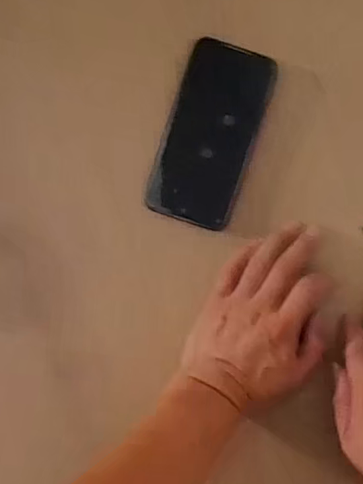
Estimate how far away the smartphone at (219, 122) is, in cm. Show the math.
Edges: (238, 46), (179, 220)
Real span parallel to the image plane ≈ 16.2 cm
Span in the image = √((238 - 179)² + (220 - 46)²) = 184 px
Focal length ≈ 510 px
Depth = focal length · real span / span in the image = 510 · 16.2 / 184 = 44.9 cm
